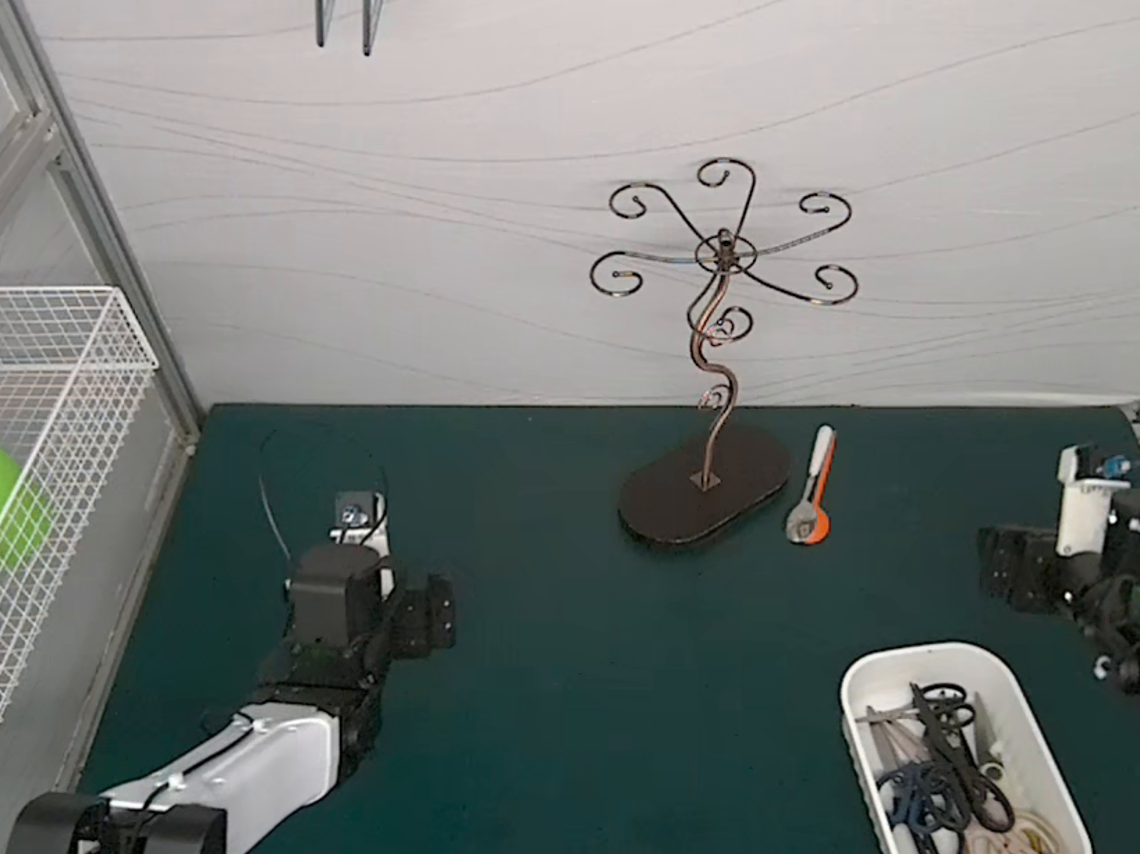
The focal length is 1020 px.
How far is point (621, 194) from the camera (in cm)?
96.5
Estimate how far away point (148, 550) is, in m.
1.169
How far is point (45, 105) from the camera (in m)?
0.928
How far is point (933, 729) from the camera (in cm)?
95.0
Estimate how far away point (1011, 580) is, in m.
0.846
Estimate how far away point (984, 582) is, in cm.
87.2
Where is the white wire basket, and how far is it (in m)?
(35, 377), 0.822 m
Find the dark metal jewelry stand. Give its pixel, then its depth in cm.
(723, 259), 92.3 cm
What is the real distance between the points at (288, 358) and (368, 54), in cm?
52.3
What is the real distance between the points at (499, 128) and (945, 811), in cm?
75.3
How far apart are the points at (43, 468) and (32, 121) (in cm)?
45.5
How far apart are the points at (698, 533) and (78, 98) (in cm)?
73.8
